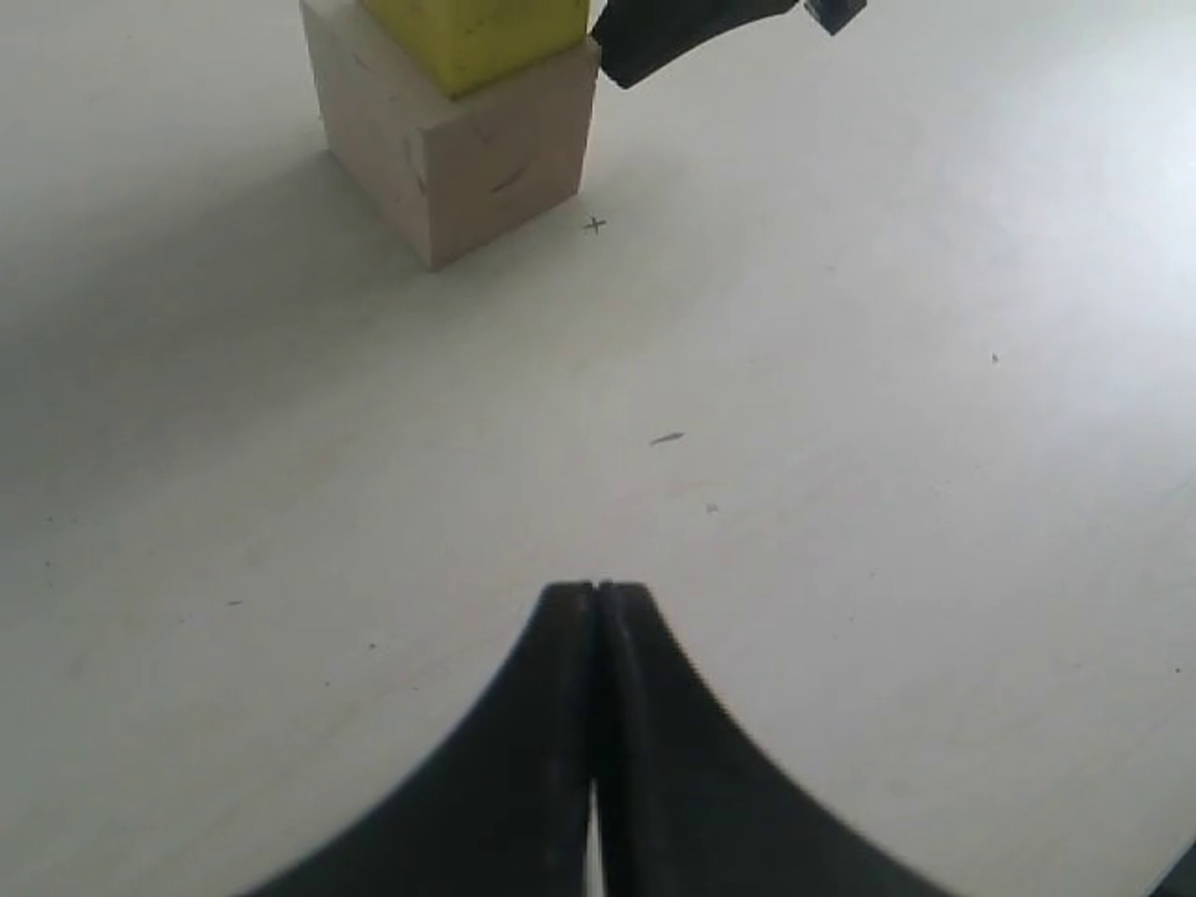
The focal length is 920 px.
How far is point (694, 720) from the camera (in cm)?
8.4
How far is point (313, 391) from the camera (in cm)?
34.8
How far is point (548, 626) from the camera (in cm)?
10.1
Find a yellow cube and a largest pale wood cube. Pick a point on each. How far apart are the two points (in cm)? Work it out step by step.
Yellow cube: at (471, 42), depth: about 30.0 cm
Largest pale wood cube: at (458, 169), depth: about 33.6 cm
Gap across the image: about 3.3 cm
Depth gap = 33.6 - 30.0 = 3.6 cm
Distance = sqrt(gap across the image^2 + depth gap^2) = sqrt(3.3^2 + 3.6^2) = 4.9 cm
